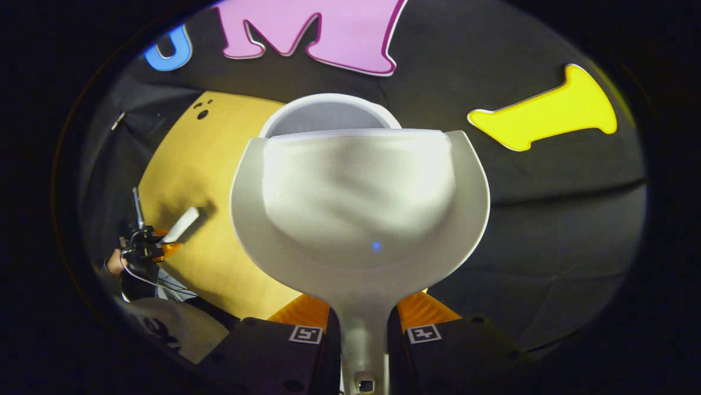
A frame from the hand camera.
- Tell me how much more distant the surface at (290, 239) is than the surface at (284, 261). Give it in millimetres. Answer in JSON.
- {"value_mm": 23}
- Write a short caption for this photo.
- A gripper holds a pale, shiny dustpan over a yellow tabletop, with colorful letters on a dark backdrop.
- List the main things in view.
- In view are a pale dustpan, a round white-rimmed object behind it, a yellow tabletop, blue, pink and yellow letter-like shapes, dark fabric, and a gripper with orange fingers.
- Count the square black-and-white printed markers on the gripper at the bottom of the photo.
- Two markers
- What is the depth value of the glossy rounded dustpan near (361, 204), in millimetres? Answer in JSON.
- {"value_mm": 165}
